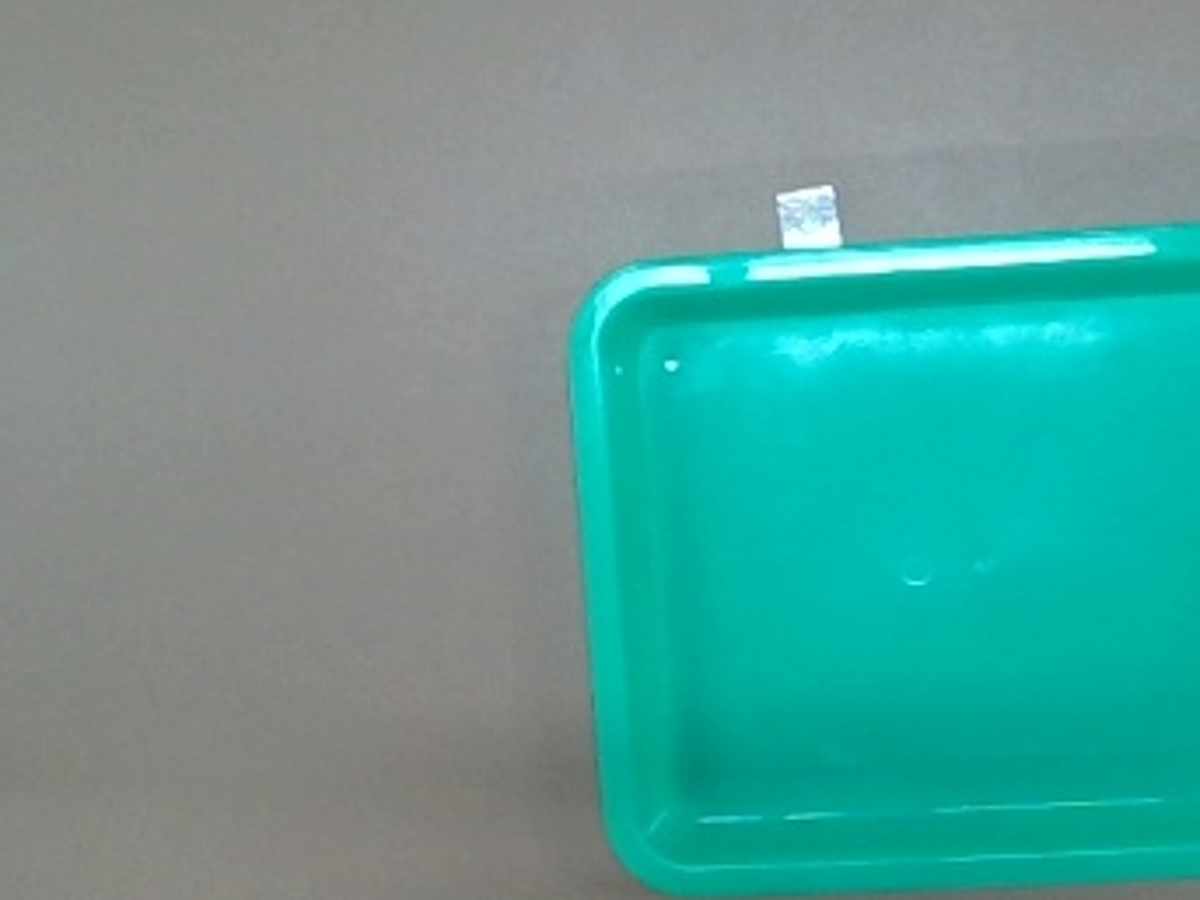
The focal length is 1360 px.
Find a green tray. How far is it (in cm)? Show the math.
Position in the image: (998, 544)
Edge pixels: (981, 239), (1013, 882)
Apparent size = √((1013 - 981)² + (882 - 239)²) = 644 px
Real size ≈ 26.1 cm
Depth = focal length × real size / apparent size = 1360 × 26.1 / 644 = 55.1 cm
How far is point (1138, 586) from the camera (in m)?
0.575
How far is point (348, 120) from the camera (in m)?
0.567
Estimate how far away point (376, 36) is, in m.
0.562
